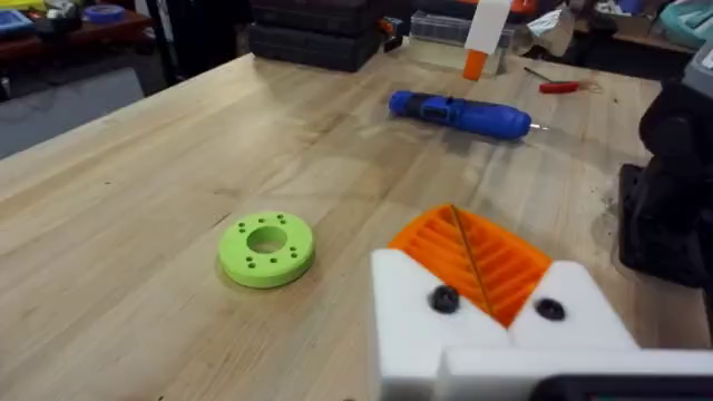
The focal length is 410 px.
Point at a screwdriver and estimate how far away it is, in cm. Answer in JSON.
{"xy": [498, 121], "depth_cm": 57.1}
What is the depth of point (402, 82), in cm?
74.7
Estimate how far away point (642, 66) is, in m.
1.393
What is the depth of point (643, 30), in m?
1.463
